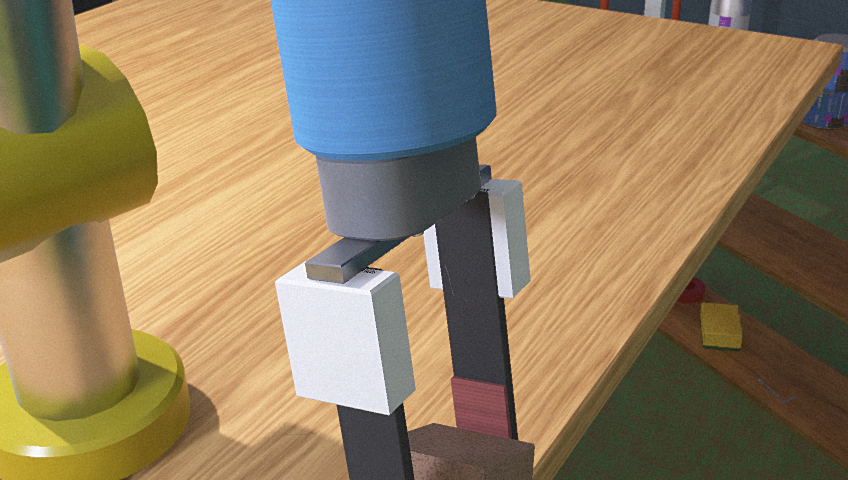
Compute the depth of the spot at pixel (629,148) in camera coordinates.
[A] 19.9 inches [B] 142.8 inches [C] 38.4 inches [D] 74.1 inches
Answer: C
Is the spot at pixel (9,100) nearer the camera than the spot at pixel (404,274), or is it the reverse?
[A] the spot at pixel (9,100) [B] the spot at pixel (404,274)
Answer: A
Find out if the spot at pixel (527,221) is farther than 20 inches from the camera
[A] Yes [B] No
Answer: A
